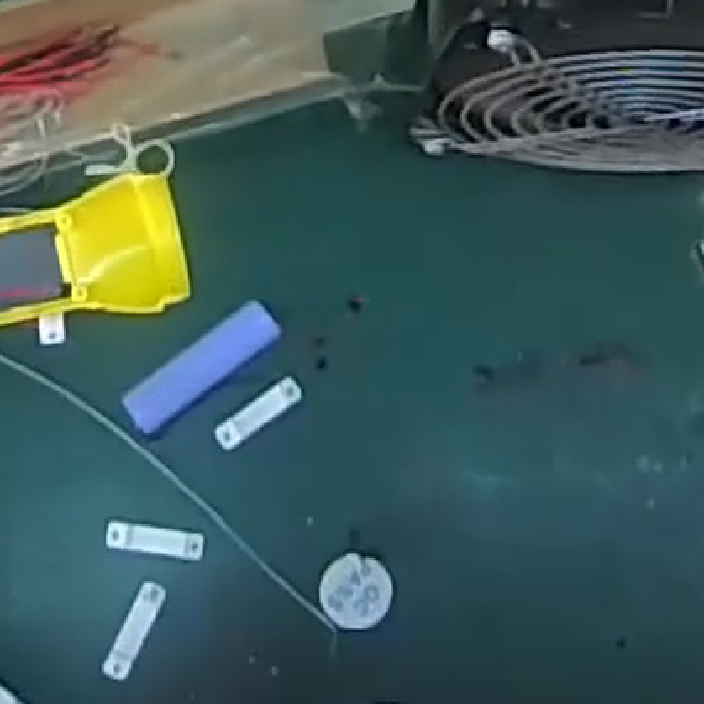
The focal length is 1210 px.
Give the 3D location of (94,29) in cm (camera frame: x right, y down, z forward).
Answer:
(-10.2, -12.8, 46.7)

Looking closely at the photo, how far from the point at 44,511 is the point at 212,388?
0.10 metres

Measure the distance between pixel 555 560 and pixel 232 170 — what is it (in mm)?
203

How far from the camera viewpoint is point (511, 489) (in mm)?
499

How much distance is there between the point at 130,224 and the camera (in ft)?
1.55

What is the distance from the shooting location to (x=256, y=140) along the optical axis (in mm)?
493

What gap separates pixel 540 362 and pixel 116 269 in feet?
0.58

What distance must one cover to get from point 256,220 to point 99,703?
21.0 centimetres

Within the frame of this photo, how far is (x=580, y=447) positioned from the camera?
501 mm

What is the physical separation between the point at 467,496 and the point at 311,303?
3.93 inches

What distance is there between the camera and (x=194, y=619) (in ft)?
1.69

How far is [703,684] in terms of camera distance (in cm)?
49.1

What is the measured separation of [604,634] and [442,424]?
10.2 centimetres

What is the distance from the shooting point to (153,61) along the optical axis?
48.2cm

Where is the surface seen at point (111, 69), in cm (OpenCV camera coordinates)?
(-9.8, -11.5, 48.0)

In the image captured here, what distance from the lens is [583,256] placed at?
0.50 meters

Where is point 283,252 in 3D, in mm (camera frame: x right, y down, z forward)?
(-28, -41, 493)

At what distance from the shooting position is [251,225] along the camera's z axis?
1.618ft
